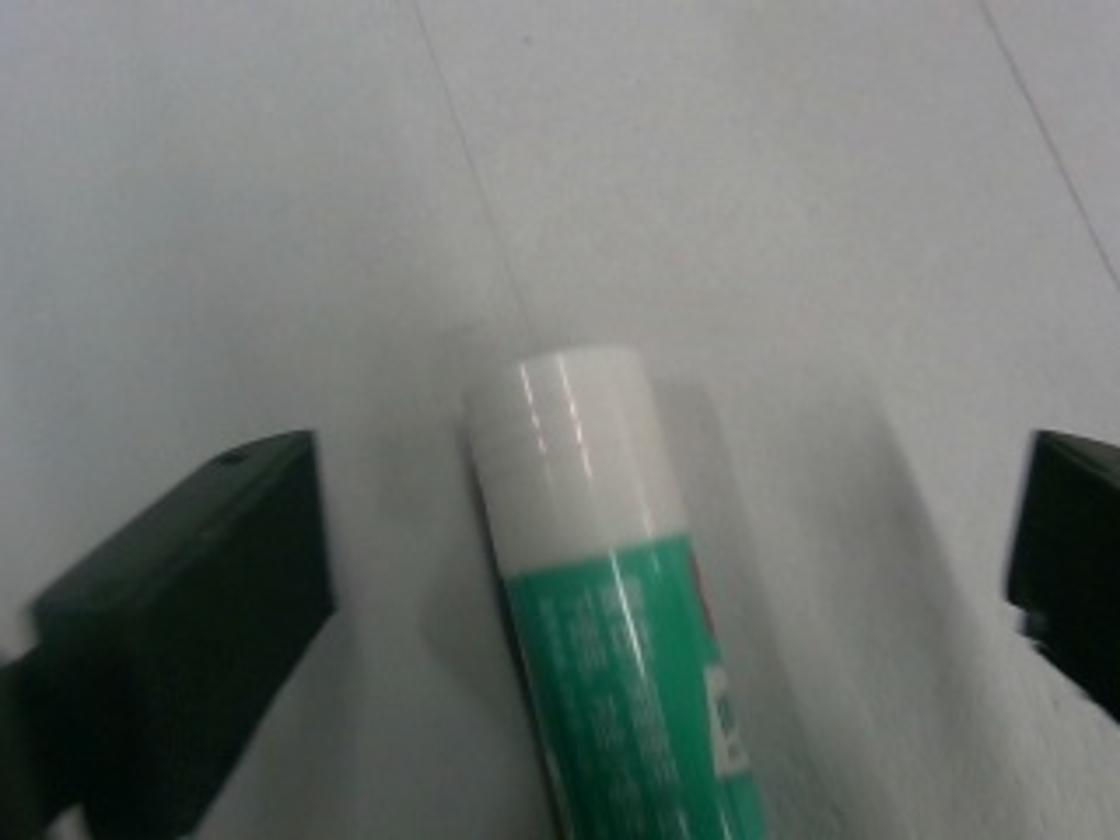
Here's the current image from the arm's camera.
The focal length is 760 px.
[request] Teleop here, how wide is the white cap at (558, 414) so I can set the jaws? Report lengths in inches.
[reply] 1 in.
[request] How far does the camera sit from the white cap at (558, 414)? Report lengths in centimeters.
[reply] 10 cm.
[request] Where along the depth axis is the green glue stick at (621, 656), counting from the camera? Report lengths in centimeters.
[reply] 9 cm.
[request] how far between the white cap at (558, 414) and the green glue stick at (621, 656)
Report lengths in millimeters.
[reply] 31 mm.
